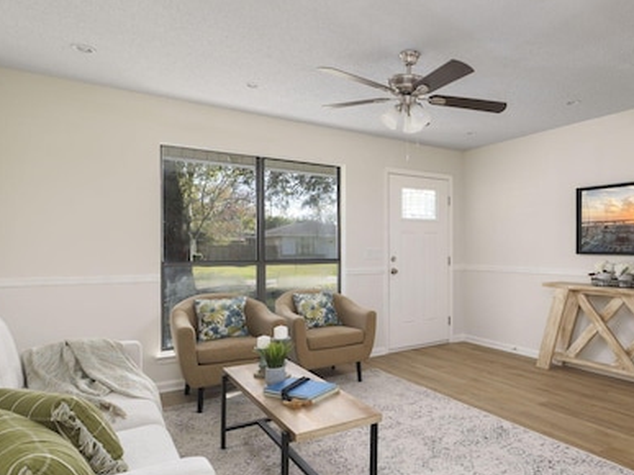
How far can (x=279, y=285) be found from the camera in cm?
473

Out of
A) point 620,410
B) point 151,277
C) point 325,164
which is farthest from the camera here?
point 325,164

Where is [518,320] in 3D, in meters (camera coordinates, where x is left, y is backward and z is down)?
(-2.34, -4.83, 0.96)

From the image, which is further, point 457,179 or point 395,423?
point 457,179

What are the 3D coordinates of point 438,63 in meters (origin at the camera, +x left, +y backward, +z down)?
(-0.85, -3.03, -1.19)

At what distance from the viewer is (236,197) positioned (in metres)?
4.57

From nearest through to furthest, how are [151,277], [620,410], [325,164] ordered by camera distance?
[620,410]
[151,277]
[325,164]

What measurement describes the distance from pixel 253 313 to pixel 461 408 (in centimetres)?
195

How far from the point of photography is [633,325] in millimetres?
3630

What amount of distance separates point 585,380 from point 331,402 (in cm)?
283

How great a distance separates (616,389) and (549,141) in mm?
2623

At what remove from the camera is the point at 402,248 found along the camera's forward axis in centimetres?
525

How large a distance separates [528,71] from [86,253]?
12.1 feet

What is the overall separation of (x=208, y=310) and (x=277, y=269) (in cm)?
95

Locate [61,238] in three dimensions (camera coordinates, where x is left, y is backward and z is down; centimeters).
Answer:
(192, -391, 2)

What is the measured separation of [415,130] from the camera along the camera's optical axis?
9.41 feet

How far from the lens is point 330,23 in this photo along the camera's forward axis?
8.73 ft

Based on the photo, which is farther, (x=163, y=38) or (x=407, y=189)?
(x=407, y=189)

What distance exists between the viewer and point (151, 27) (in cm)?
290

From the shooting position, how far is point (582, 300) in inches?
152

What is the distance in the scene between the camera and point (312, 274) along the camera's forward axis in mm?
4883

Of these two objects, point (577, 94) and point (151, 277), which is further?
point (151, 277)

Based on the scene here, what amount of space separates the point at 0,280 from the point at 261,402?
2.49 m
